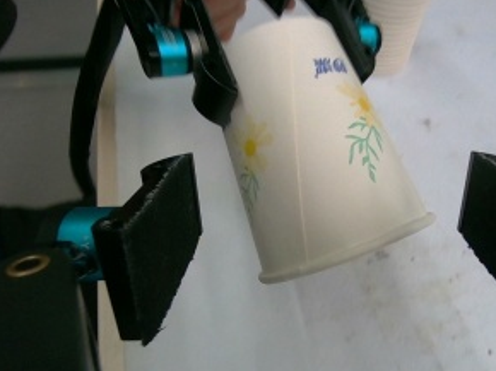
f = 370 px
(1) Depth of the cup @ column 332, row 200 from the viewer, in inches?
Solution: About 4.2 inches.
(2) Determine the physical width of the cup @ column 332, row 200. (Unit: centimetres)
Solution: About 5.1 centimetres.
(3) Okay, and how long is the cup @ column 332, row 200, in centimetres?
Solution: About 8.0 centimetres.
